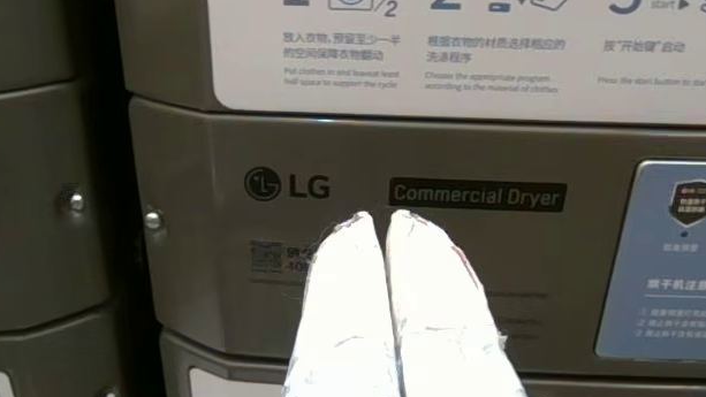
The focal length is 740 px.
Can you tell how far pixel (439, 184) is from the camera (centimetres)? 33.3 centimetres.
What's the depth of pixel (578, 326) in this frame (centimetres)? 36.4 centimetres.
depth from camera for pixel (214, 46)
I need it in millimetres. 314 millimetres.
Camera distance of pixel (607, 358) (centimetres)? 37.2 centimetres.
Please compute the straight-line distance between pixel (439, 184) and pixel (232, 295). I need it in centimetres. 11.6 centimetres.
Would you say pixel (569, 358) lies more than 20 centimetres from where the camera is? Yes.
